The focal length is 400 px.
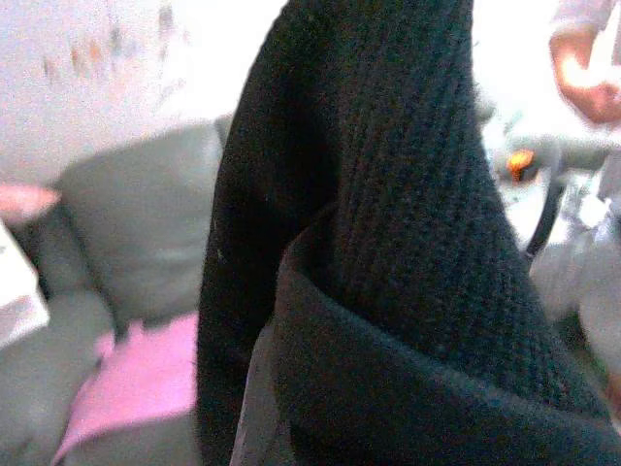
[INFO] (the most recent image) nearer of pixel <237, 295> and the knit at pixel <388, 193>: The knit at pixel <388, 193>.
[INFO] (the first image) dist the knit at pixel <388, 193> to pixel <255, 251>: 0.044 metres.
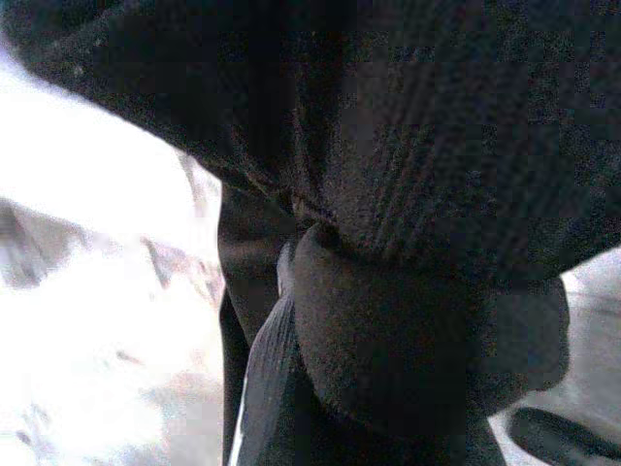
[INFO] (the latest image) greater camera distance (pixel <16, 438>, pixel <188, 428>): Pixel <16, 438>.
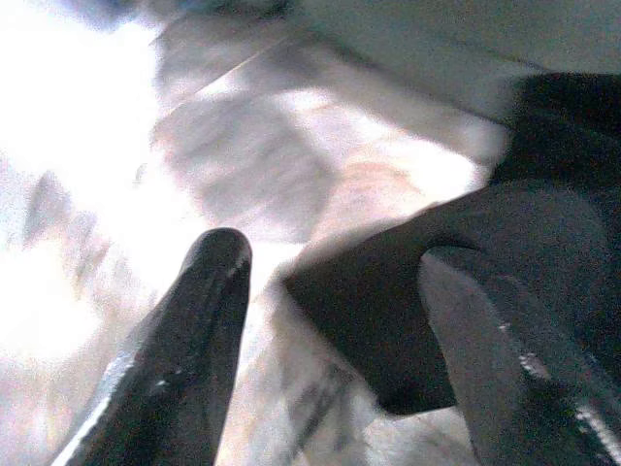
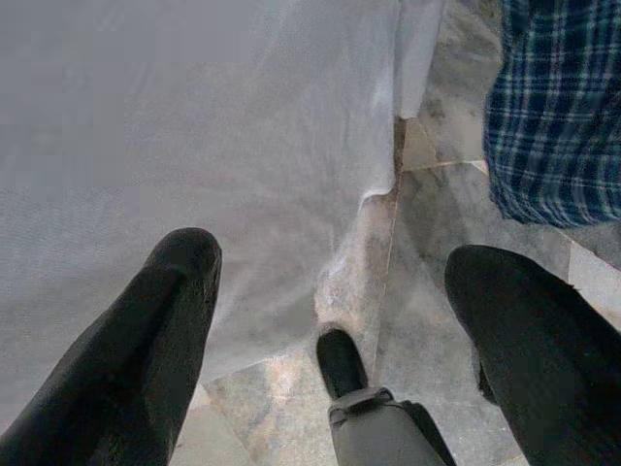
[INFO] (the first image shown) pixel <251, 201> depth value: 0.085 metres.
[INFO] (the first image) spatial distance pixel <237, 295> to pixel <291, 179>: 0.032 metres.
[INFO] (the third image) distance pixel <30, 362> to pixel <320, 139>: 0.740 metres.
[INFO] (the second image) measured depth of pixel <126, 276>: 1.004 metres.
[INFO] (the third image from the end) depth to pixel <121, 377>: 0.927 metres.
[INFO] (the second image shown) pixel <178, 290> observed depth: 0.912 metres.
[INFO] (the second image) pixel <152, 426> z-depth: 0.856 metres.
